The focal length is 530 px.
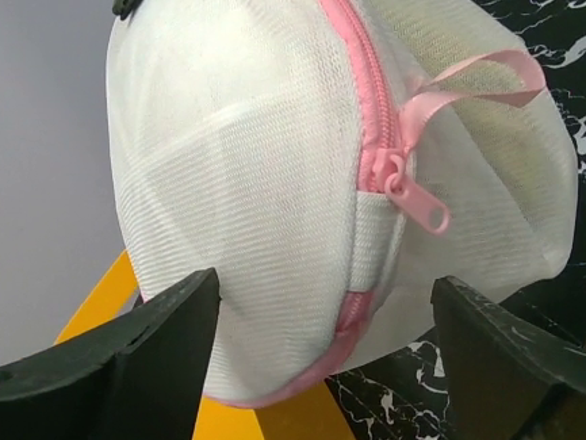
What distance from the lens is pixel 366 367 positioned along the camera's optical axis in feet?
1.234

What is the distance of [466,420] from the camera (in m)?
0.113

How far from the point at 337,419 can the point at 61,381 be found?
0.295 meters

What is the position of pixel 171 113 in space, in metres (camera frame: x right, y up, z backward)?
(-0.036, 0.031, -0.158)

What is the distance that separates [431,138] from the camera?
137mm

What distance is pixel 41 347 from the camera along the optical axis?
0.615 metres

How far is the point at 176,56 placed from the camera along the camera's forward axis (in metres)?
0.158

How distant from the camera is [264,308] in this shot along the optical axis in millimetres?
148

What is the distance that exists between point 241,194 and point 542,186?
95 millimetres

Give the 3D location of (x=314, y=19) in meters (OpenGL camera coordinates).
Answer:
(0.006, 0.050, -0.132)

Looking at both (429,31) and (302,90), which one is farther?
(429,31)

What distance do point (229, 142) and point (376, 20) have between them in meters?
0.050

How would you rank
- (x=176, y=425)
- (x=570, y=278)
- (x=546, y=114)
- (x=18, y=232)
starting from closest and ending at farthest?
(x=176, y=425)
(x=546, y=114)
(x=570, y=278)
(x=18, y=232)

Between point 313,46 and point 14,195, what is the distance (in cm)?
54.7

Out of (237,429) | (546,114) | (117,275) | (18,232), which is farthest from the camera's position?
(18,232)

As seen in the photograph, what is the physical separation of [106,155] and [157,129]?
51.6 cm

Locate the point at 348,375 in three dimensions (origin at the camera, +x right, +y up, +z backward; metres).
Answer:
(0.041, -0.114, -0.384)

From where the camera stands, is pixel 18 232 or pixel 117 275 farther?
pixel 18 232

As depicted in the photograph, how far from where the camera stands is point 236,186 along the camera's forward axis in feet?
0.473

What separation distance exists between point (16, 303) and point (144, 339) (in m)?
0.572

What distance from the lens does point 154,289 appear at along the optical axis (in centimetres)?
17.4

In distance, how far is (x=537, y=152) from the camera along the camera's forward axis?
0.164 meters
